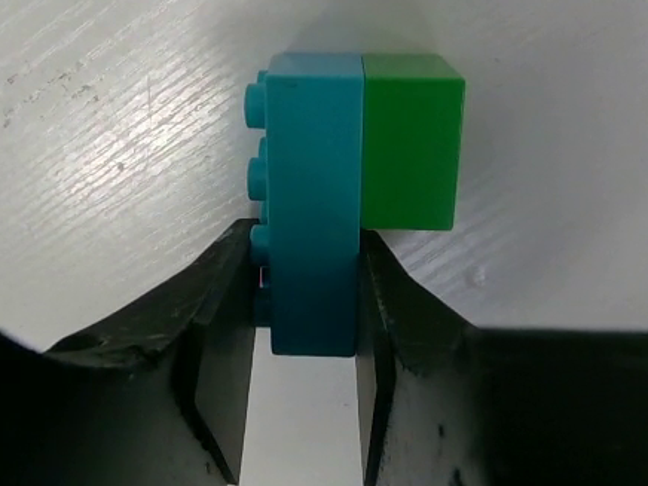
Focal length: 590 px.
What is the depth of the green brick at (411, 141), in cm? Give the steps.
True span ~ 1.9 cm
Opposite edges: (365, 141), (460, 142)
Apparent span = sqrt((460 - 365)**2 + (142 - 141)**2) = 95 px
Depth = focal length * true span / apparent span = 590 * 1.9 / 95 = 11.8 cm
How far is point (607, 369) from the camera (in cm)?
3.2
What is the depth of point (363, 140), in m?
0.115
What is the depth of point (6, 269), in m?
0.158
